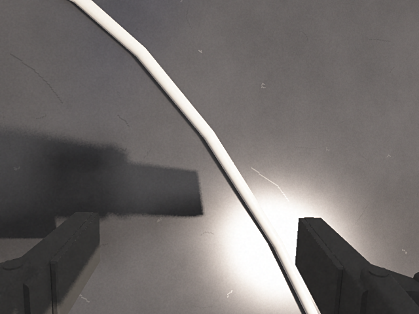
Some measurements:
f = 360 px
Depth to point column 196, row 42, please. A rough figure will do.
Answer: 7 inches
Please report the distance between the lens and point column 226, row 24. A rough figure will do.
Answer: 7 inches
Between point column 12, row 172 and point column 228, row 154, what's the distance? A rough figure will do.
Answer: 4 inches
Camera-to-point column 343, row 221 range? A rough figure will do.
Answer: 8 inches
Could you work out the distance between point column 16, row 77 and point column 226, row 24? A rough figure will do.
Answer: 4 inches
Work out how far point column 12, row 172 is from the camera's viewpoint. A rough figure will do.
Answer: 6 inches
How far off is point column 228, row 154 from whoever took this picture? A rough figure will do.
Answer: 7 inches
